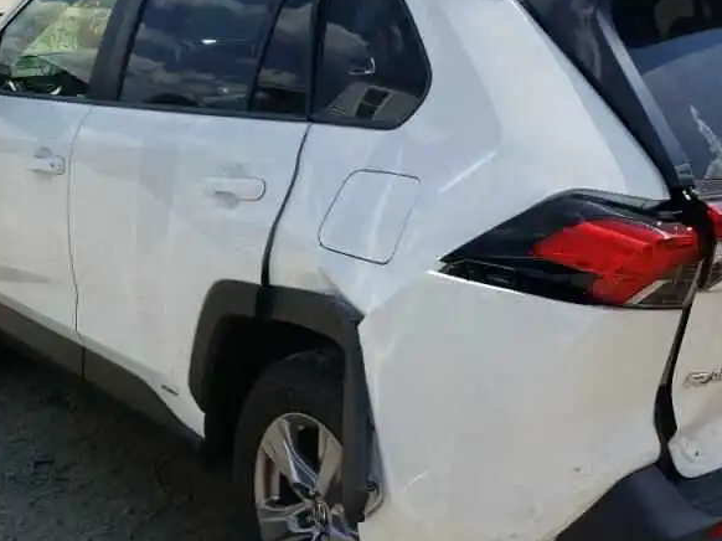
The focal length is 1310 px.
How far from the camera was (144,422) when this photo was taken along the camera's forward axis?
4.88 meters

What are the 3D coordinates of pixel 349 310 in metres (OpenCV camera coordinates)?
(-0.02, 0.09, 2.88)

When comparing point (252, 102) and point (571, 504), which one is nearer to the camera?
point (571, 504)

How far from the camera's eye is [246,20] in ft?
11.8

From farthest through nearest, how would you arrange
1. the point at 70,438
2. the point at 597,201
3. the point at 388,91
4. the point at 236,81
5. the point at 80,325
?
the point at 70,438, the point at 80,325, the point at 236,81, the point at 388,91, the point at 597,201

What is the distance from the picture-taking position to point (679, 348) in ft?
8.23

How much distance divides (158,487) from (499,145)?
2.41 metres

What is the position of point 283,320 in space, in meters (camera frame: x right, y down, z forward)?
(-0.18, 0.12, 3.16)

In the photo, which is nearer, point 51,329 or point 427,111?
point 427,111

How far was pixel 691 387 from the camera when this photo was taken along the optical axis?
2.56 metres

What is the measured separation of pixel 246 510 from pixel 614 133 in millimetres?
1595

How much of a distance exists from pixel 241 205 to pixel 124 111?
31.9 inches

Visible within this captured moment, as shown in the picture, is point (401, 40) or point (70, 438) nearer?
point (401, 40)

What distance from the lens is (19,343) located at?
4.78 meters

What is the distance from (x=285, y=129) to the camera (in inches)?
129

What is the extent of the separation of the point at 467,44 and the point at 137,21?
5.12ft

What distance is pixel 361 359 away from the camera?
284cm

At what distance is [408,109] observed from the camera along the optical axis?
2919mm

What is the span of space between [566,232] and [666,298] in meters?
0.23

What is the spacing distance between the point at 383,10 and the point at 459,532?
48.5 inches

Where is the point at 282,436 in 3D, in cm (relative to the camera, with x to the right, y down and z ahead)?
(-20, 42, 336)

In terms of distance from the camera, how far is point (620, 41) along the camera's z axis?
264cm

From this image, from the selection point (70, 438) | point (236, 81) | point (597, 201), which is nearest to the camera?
point (597, 201)
